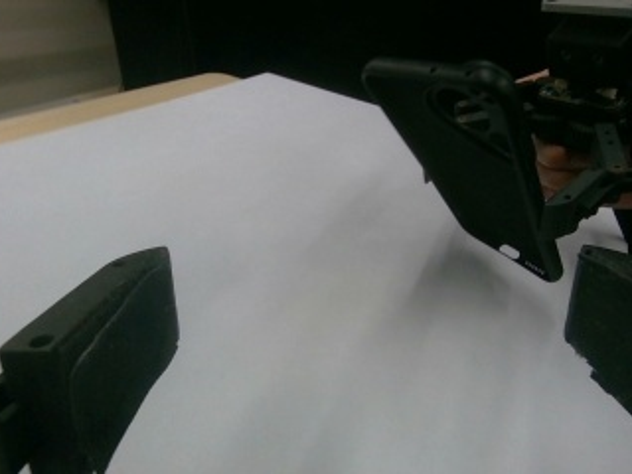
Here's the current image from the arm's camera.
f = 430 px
Q: Distance of the case seen at (480, 157) from camera < 3 inches?
A: no
Q: Distance of the point at (303, 289) from camera < 6 inches?
A: no
Q: Distance of the point at (607, 107) from camera < 18 inches?
A: yes
Q: Distance of the point at (38, 145) from camera < 33 inches?
A: yes
Q: Distance of the point at (81, 214) from camera < 30 inches?
A: yes
